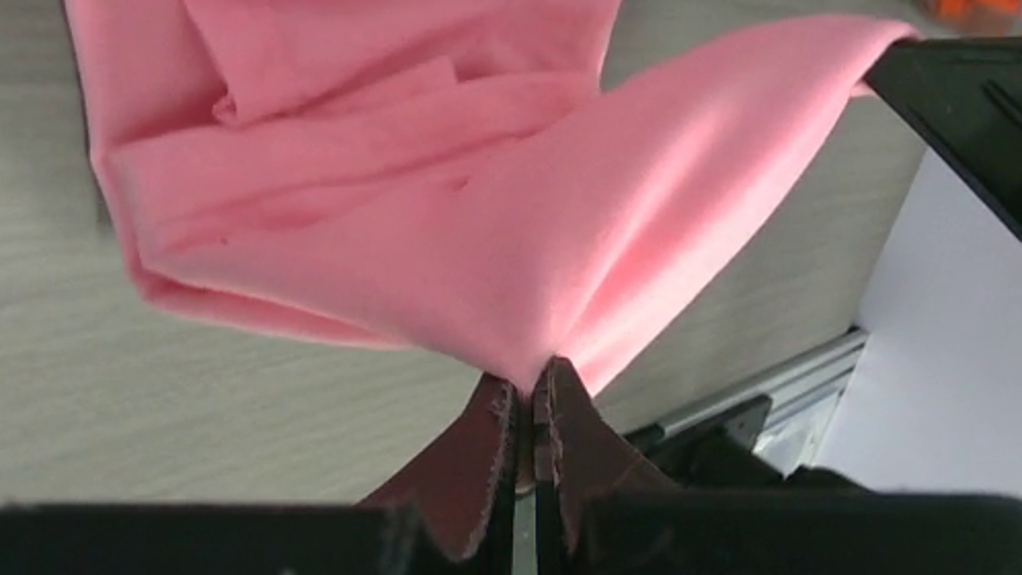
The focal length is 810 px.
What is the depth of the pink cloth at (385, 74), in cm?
22.5
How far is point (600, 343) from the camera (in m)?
0.16
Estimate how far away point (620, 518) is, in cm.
3.5
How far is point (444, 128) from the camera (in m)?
0.28
